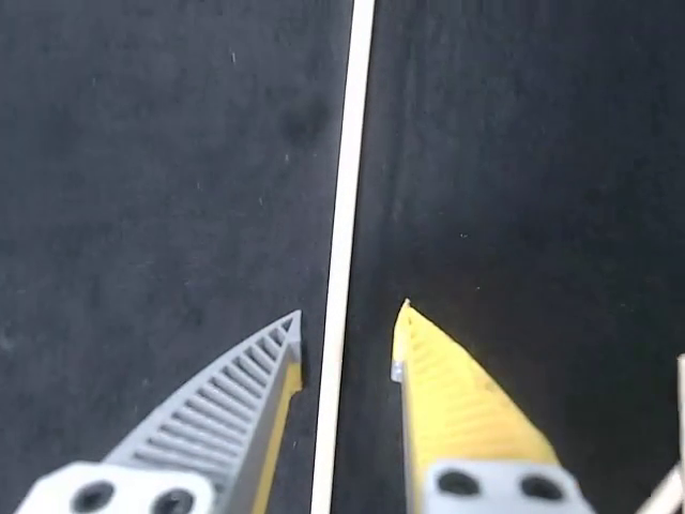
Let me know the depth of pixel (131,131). 0.140 m
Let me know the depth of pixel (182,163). 0.140 m
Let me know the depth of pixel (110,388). 0.145 m
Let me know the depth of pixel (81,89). 0.141 m
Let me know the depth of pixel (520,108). 0.132 m
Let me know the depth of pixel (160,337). 0.143 m
